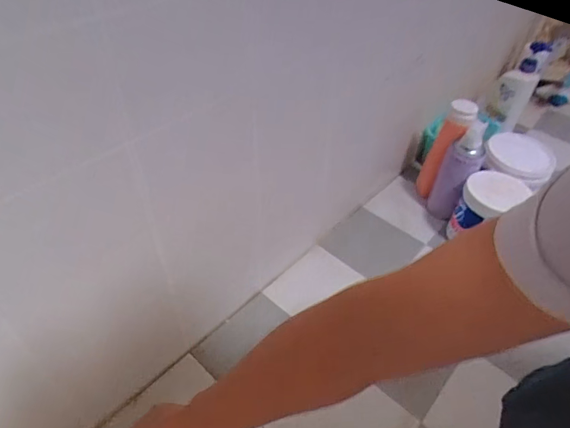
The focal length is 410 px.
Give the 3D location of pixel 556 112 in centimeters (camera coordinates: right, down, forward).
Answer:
(78.7, -29.4, 117.9)

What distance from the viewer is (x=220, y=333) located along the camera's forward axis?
620mm

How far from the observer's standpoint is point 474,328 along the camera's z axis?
0.299 m

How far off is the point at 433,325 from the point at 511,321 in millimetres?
53

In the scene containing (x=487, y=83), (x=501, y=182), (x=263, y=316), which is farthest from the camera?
(x=487, y=83)

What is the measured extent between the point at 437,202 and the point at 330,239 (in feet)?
0.865

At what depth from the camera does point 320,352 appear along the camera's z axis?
33.5cm

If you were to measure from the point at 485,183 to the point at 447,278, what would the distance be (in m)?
0.519

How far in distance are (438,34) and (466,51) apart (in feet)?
0.620

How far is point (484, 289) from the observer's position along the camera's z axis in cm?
30.1

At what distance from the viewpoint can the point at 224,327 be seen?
62.7cm

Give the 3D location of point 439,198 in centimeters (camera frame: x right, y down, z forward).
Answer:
(32.3, -3.2, 84.6)

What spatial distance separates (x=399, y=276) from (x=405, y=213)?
0.559 meters

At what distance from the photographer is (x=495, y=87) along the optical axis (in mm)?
992

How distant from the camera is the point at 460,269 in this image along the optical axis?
0.309m

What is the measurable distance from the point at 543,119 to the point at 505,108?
0.294 metres

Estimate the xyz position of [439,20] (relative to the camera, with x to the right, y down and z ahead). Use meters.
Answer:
(0.243, -0.304, 0.638)

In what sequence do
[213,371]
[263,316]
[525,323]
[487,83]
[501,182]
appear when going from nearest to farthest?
[525,323], [213,371], [263,316], [501,182], [487,83]

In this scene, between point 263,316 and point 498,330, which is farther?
point 263,316

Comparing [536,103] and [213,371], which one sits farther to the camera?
[536,103]

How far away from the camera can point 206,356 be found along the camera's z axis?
1.960ft

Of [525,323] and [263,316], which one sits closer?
[525,323]

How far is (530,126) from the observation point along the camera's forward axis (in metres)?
1.201
